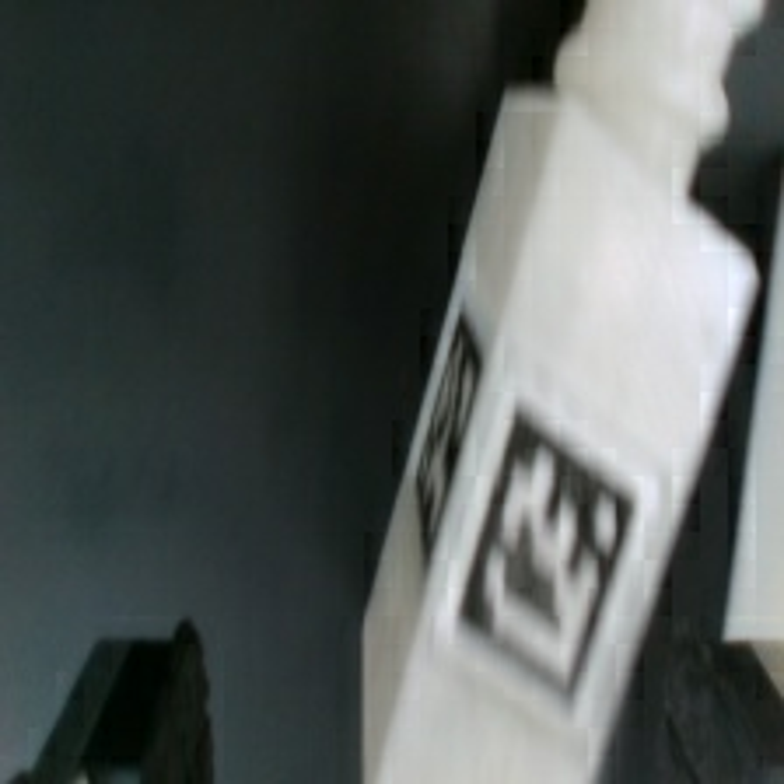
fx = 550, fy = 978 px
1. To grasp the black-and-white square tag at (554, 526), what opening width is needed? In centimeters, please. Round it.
2 cm or so.
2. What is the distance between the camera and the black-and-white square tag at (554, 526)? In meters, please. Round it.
About 0.08 m from the camera.
